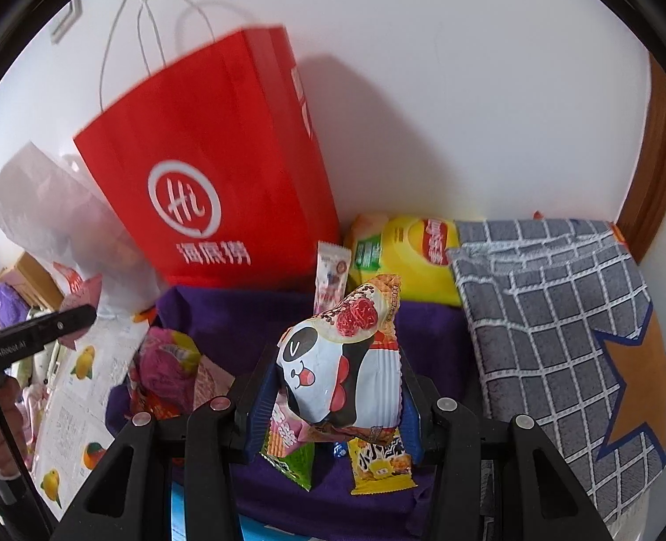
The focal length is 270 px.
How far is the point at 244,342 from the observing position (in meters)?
0.277

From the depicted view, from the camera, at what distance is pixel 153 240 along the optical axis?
0.259 m

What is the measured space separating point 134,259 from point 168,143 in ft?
0.702

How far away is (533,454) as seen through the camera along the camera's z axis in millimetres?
46

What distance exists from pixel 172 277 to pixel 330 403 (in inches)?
12.12

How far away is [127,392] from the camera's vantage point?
21.5cm

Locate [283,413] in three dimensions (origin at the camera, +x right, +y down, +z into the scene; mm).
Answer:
(-22, 62, 106)

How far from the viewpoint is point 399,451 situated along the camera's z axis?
0.136 m

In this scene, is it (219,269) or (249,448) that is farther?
(219,269)

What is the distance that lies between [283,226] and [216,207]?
6.1cm

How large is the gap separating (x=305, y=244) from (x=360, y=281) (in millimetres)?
73

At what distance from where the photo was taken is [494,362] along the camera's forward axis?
0.163 metres

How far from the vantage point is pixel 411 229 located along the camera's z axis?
288 millimetres

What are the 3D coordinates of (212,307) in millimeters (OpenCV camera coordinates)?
(-146, 43, 304)

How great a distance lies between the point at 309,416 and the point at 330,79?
0.275 m

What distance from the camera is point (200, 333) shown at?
0.969ft

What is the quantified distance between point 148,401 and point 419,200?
0.366m

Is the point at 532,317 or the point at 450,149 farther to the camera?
the point at 450,149

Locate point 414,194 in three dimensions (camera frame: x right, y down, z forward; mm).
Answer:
(96, -90, 304)

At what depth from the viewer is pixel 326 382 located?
8.5 centimetres

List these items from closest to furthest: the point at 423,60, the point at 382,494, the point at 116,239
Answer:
the point at 382,494, the point at 423,60, the point at 116,239

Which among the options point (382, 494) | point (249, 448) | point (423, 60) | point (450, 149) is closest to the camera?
point (249, 448)
